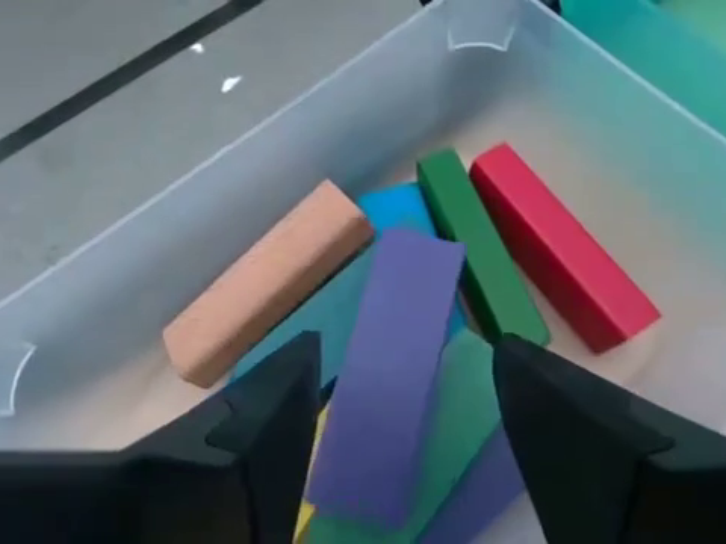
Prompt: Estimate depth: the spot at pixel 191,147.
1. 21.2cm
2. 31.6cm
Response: 1.

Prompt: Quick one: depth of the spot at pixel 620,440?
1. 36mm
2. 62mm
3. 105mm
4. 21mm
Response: 2.

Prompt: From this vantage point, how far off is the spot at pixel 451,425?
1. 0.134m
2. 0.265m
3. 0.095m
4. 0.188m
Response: 1.

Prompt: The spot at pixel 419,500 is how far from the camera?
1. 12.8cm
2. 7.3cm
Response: 1.

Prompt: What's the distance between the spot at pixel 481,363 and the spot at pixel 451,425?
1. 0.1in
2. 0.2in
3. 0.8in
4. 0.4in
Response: 3.

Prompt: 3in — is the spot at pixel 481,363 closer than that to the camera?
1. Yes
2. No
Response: 2.

